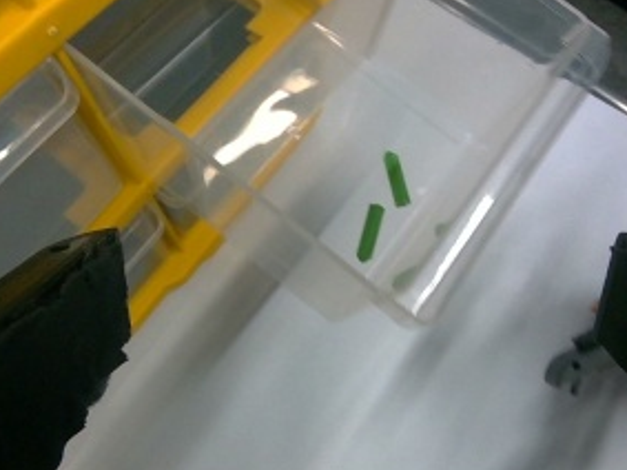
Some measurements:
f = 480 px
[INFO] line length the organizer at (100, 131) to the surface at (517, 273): 27.2 centimeters.
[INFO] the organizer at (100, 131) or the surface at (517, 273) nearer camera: The organizer at (100, 131).
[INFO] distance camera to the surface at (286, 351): 29.9 centimeters.
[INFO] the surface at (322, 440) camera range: 28.5 centimeters.
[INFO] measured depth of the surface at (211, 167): 12.7 centimeters.
